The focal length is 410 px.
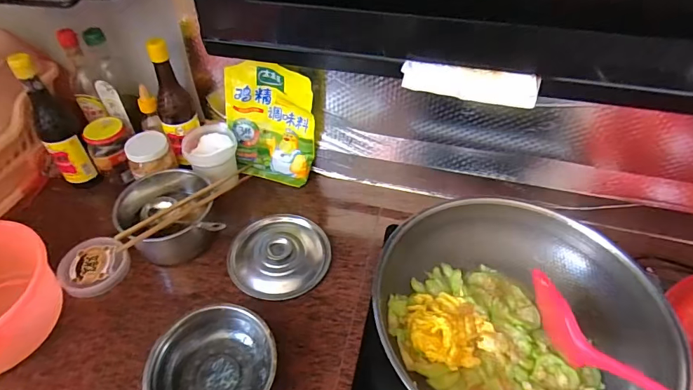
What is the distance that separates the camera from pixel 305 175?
0.796 metres

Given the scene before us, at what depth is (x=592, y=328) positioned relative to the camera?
1.781ft

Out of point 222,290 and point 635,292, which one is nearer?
point 635,292

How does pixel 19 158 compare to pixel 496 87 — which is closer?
pixel 496 87

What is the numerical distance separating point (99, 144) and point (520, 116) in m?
0.716

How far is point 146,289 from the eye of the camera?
2.112 feet

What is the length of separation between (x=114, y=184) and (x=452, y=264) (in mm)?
631

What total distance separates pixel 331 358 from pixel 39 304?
405 millimetres

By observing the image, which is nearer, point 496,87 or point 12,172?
point 496,87

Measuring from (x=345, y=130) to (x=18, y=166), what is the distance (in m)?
0.636

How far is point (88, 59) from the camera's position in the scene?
0.721 meters

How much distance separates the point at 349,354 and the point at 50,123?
0.631 m

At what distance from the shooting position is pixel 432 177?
30.59 inches

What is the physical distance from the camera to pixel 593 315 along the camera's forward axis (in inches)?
21.57

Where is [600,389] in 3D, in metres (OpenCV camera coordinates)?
(0.289, 0.222, 0.492)

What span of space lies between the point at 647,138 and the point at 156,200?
0.945 metres

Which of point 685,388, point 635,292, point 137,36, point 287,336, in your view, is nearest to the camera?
point 685,388

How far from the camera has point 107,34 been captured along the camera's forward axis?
735 millimetres

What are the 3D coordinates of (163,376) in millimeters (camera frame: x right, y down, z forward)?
(-236, 233, 521)

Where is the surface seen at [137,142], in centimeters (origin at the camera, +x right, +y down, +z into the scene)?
(-37.5, -9.5, 71.9)

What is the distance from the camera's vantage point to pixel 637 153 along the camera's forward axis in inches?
34.09

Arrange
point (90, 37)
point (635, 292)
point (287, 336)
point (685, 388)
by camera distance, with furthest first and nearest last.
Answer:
1. point (90, 37)
2. point (287, 336)
3. point (635, 292)
4. point (685, 388)

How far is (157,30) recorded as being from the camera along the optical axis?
743 mm
